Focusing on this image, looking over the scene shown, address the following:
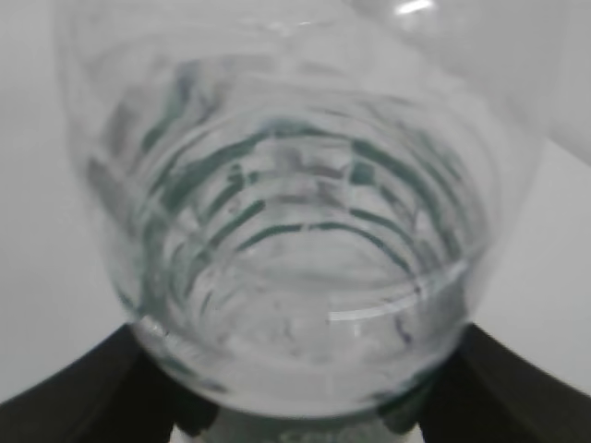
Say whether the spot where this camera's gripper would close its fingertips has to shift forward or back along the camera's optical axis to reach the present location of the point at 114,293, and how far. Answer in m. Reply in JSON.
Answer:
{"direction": "forward", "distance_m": 0.093}

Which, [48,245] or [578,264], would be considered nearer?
[48,245]

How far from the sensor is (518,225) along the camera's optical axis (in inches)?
12.39

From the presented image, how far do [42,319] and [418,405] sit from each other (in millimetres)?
167

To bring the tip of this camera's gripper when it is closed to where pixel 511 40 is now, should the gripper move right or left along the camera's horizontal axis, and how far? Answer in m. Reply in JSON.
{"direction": "right", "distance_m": 0.165}

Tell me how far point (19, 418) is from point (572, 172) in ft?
1.328

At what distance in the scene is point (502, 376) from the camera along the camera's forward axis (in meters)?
0.076

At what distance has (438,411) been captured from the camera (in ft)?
0.311

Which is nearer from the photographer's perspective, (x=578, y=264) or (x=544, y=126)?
(x=578, y=264)

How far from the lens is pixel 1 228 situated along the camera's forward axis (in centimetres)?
21.8

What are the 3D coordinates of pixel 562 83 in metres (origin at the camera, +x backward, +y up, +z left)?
(-0.364, 0.097, -0.211)

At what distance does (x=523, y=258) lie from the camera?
0.975 feet

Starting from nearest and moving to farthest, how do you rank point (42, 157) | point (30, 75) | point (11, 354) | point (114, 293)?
point (11, 354), point (114, 293), point (42, 157), point (30, 75)

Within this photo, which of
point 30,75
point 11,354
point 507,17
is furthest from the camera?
point 507,17

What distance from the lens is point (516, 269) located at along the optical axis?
0.291 meters

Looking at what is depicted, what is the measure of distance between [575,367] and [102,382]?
27.1 cm

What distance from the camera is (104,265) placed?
0.721ft

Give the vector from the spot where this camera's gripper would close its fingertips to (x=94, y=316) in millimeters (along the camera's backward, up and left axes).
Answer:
(-84, -25, 90)

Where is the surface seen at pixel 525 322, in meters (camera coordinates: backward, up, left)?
(-0.267, -0.069, -0.134)

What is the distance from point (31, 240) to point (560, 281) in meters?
0.308

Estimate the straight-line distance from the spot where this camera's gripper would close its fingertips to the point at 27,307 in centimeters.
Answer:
14.2

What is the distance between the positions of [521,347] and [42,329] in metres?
0.244

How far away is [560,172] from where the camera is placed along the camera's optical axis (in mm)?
364

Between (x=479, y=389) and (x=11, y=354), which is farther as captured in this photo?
(x=11, y=354)

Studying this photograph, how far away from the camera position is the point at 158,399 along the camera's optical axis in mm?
91

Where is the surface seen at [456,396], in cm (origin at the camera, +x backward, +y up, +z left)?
(-8.6, -3.6, -3.0)

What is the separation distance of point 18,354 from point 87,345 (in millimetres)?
26
